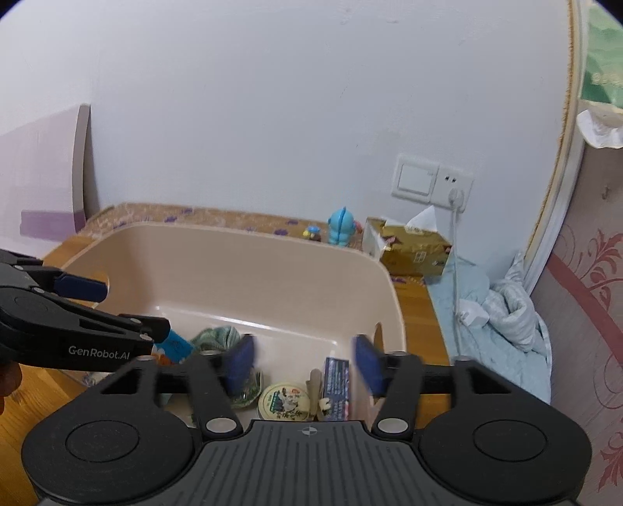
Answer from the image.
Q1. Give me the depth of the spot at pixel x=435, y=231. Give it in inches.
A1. 19.6 inches

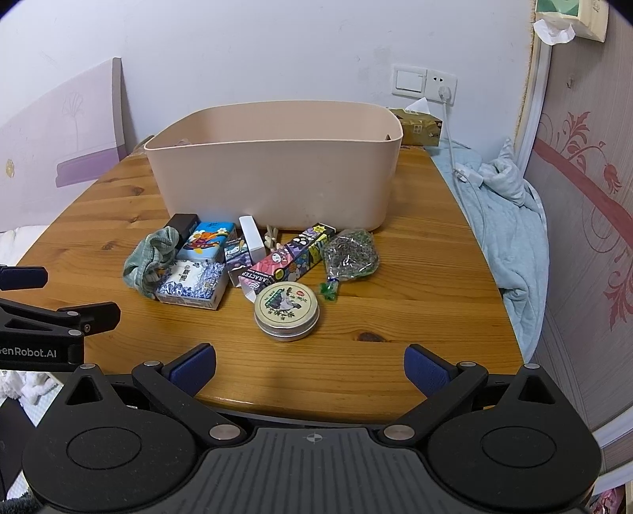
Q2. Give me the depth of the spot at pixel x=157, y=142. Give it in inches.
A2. 12.1 inches

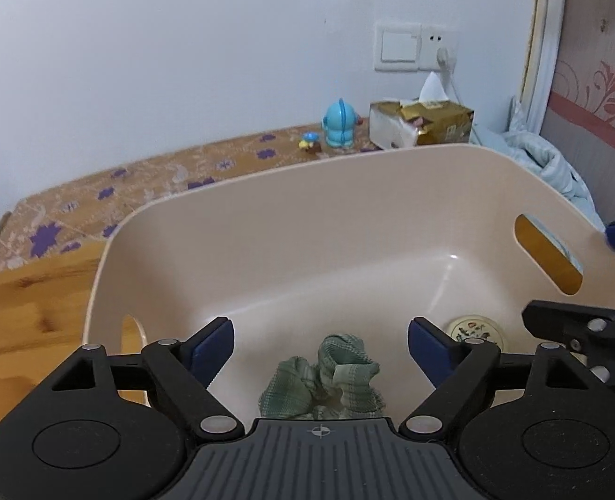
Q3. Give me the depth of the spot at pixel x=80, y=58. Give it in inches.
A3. 14.8 inches

